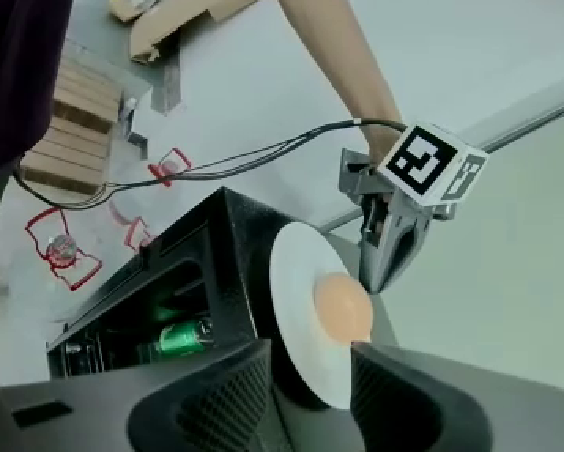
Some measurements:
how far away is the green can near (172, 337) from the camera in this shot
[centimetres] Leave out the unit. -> 38.7
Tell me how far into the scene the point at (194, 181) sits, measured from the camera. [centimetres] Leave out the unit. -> 94.3
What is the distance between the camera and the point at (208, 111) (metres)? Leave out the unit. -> 1.054
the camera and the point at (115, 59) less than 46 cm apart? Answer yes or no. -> No
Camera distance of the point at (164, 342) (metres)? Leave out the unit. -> 0.393
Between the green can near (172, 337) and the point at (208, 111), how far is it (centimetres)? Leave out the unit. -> 100.8
